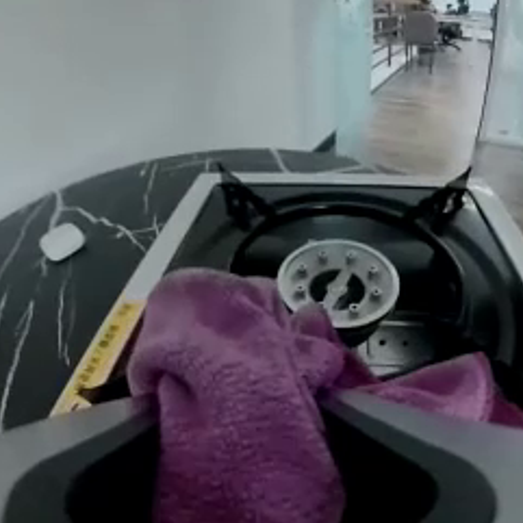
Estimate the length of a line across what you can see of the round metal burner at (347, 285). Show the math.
Physical span: about 6.6 cm
Endpoints: (288, 259), (393, 305)
Apparent span = sqrt((393 - 288)^2 + (305 - 259)^2) = 115 px
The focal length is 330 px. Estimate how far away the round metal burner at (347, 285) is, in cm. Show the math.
Distance = focal length * physical span / apparent span = 330 * 6.6 / 115 = 18.9 cm
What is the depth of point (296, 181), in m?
0.272
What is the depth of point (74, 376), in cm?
14.6
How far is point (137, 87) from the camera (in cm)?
84.6
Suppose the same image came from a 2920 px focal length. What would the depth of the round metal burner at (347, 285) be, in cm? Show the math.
Distance = focal length * physical span / apparent span = 2920 * 6.6 / 115 = 167.6 cm
